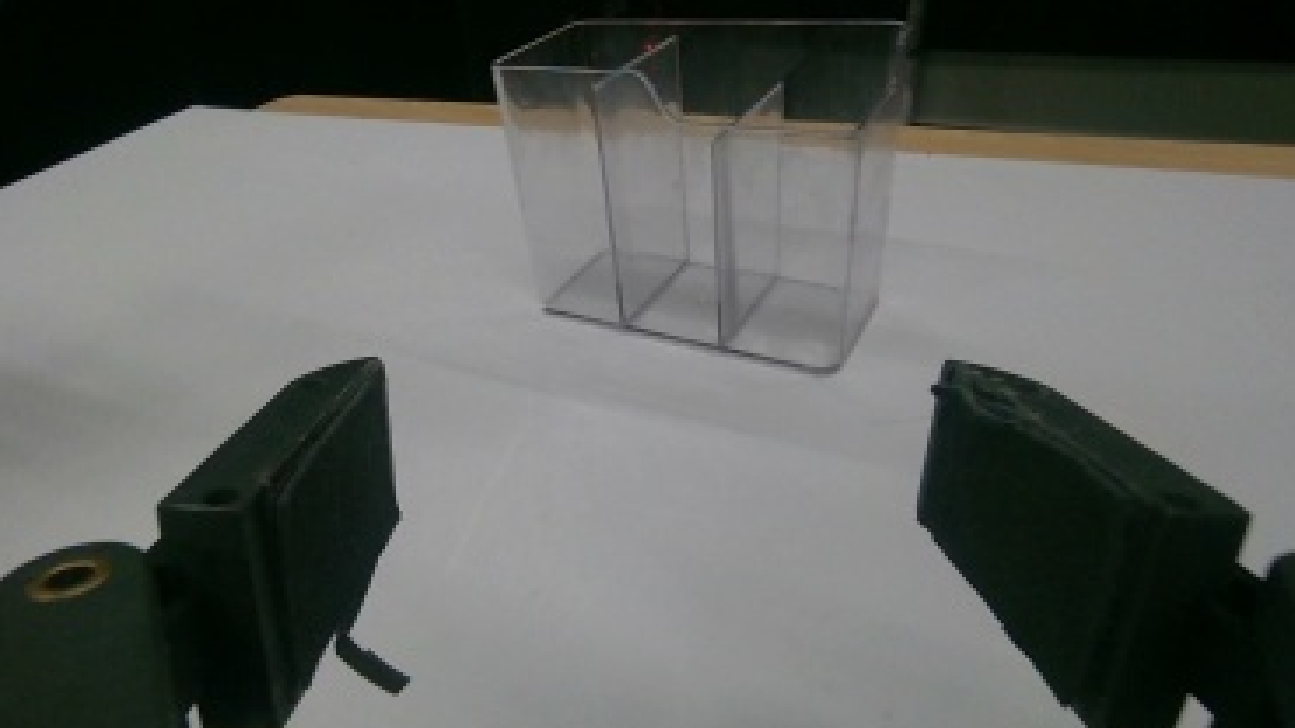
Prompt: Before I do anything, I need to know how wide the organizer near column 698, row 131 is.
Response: About 12.9 cm.

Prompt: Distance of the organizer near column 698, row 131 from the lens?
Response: 23.2 cm, roughly.

